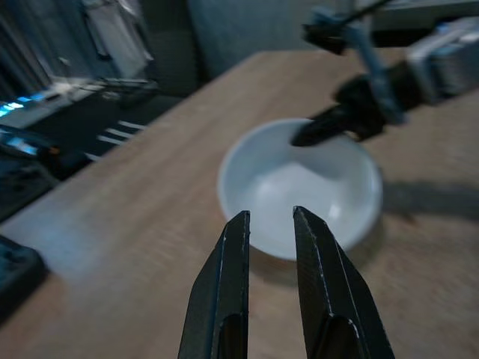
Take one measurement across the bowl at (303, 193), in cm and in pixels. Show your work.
True size ≈ 16.6 cm
Opposite edges: (224, 158), (373, 224)
Size in the image = sqrt((373 - 224)^2 + (224 - 158)^2) = 163 px
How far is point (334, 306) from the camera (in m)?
0.066
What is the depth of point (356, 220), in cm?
29.6
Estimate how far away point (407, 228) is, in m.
0.320
